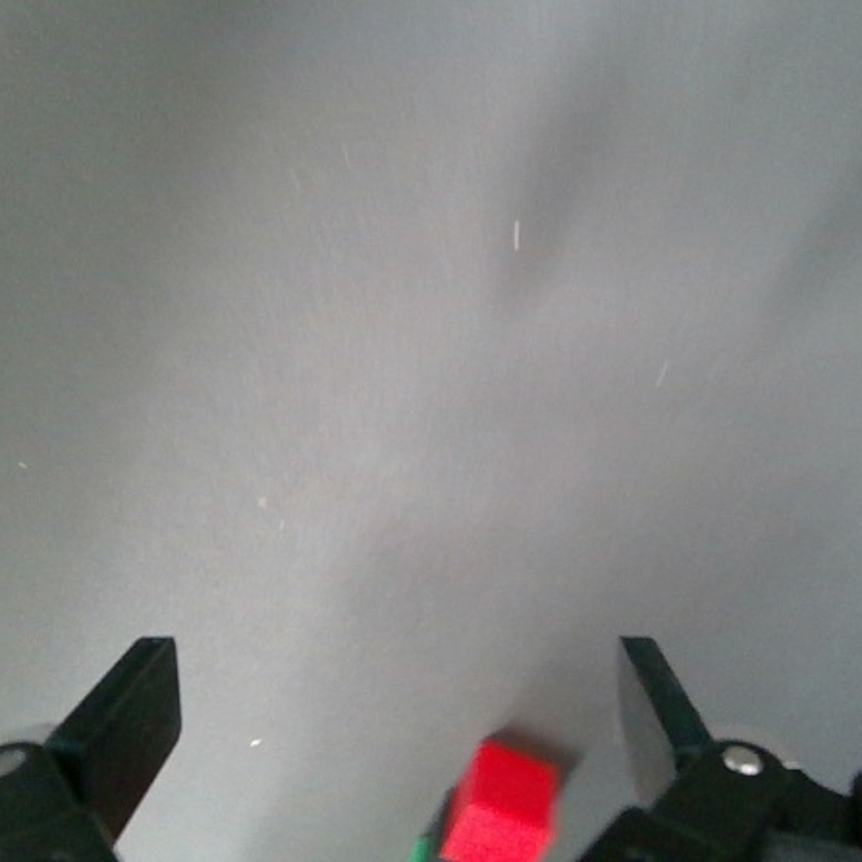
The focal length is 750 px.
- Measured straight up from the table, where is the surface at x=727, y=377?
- It's 0.000m up.
